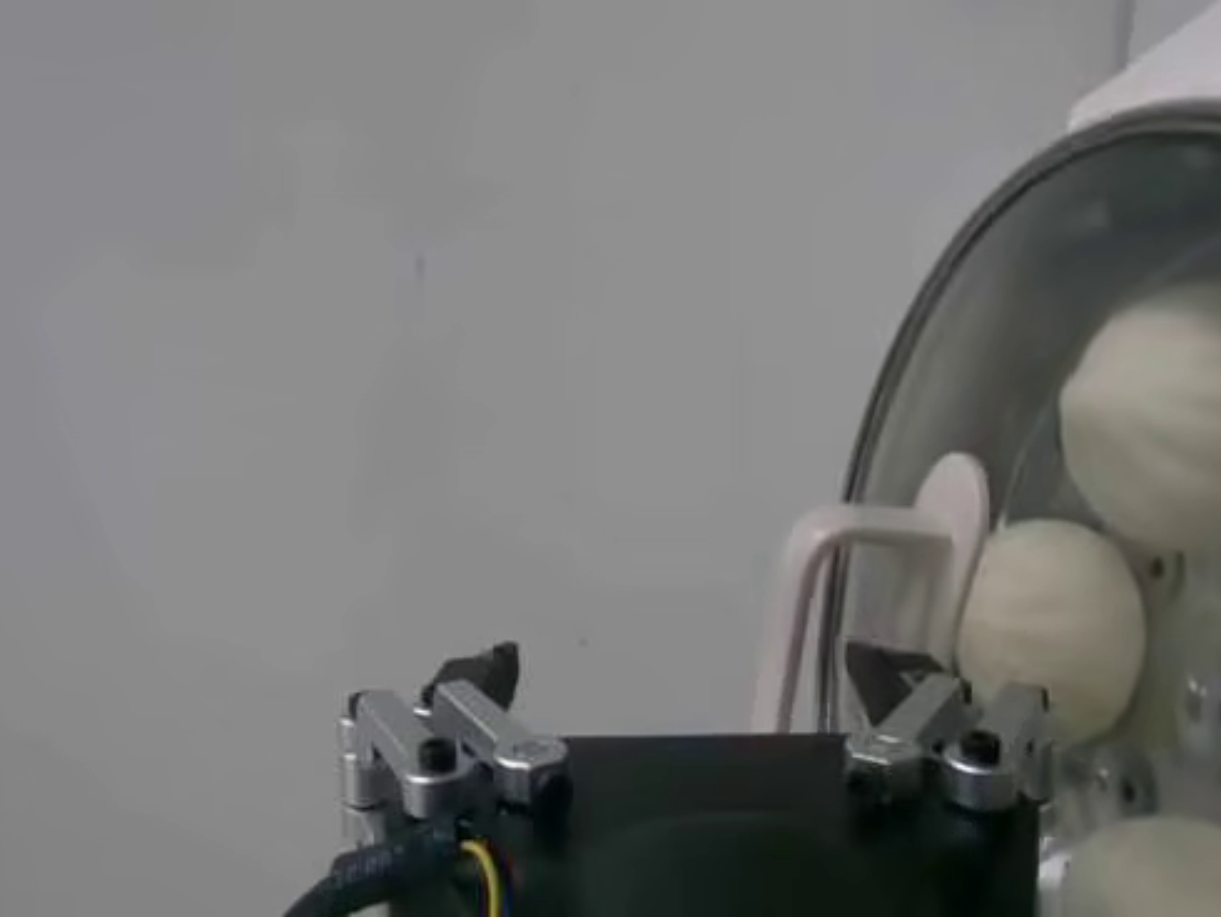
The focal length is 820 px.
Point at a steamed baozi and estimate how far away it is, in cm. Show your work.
Pixel: (1199, 399)
Edge pixels: (1201, 282), (1201, 546)
Apparent size = 546 - 282 = 264 px
True size ≈ 7.4 cm
Depth = focal length · true size / apparent size = 820 · 7.4 / 264 = 23.0 cm
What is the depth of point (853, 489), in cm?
35.6
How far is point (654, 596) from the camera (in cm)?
54.5
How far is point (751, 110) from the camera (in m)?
0.527
